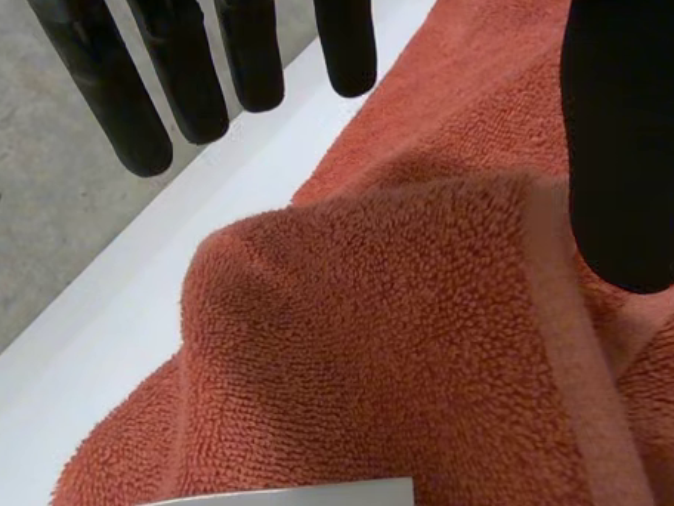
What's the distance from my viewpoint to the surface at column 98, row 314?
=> 424 millimeters.
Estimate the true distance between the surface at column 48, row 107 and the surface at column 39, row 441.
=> 335 millimeters.
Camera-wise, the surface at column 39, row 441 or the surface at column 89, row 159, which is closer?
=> The surface at column 39, row 441.
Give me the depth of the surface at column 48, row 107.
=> 535 millimeters.
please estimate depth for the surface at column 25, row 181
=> 533 millimeters.
